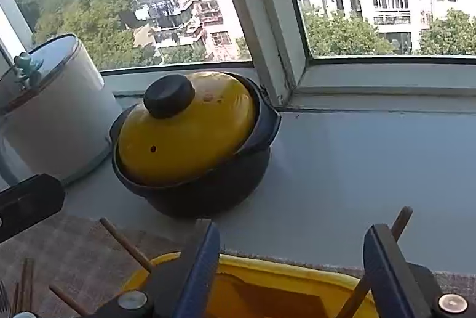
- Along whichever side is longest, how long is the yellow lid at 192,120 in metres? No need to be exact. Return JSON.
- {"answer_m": 0.15}
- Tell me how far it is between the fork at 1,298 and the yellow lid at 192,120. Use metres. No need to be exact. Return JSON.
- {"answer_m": 0.35}
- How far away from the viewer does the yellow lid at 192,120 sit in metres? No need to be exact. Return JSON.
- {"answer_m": 0.33}
